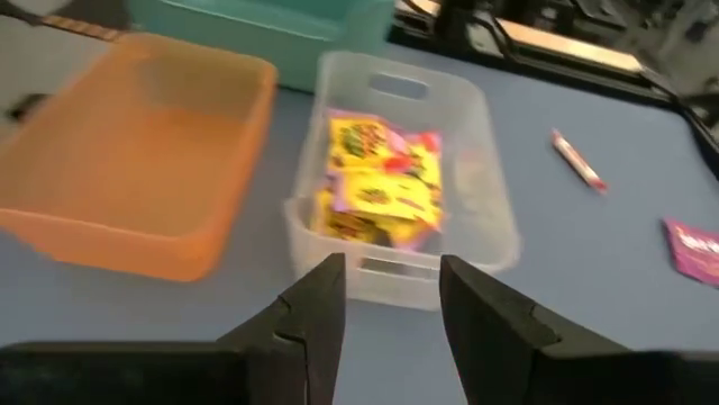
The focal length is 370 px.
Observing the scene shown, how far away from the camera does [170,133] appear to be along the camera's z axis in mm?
322

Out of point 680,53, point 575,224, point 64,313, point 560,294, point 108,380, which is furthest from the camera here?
point 680,53

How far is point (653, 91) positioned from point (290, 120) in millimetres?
552

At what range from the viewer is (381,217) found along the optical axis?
254mm

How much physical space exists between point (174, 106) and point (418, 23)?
14.15 inches

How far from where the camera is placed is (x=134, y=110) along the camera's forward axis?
1.033 feet

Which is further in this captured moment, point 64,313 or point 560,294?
point 560,294

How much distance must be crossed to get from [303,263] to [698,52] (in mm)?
4211

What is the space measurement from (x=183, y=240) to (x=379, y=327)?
0.459ft

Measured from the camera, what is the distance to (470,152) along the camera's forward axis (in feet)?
1.017

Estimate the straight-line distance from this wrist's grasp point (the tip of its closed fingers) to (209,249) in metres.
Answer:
0.154

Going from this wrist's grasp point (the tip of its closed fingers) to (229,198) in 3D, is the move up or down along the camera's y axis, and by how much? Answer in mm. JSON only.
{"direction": "up", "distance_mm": 23}

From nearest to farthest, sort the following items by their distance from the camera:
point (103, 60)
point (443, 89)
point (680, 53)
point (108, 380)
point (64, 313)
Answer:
1. point (108, 380)
2. point (64, 313)
3. point (103, 60)
4. point (443, 89)
5. point (680, 53)

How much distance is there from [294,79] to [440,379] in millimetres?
306

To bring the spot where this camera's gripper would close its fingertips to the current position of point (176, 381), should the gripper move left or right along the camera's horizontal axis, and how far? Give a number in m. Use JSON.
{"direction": "left", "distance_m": 0.029}

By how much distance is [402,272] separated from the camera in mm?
229

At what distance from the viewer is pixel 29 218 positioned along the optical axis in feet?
0.600

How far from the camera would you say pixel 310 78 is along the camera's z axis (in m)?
0.372

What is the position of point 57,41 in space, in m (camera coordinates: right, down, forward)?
(-0.313, -0.168, 0.372)

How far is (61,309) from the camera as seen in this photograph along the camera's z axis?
220 mm

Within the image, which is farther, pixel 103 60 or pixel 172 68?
pixel 172 68

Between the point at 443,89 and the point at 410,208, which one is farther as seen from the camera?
the point at 443,89

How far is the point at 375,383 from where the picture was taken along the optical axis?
231 millimetres

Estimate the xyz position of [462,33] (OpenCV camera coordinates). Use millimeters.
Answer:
(139, -236, 500)

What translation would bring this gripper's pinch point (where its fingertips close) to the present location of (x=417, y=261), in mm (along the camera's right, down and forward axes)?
(20, 13, 94)

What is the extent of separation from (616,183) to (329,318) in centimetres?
45.0

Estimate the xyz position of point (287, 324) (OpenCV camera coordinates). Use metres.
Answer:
(-0.013, 0.021, 0.063)
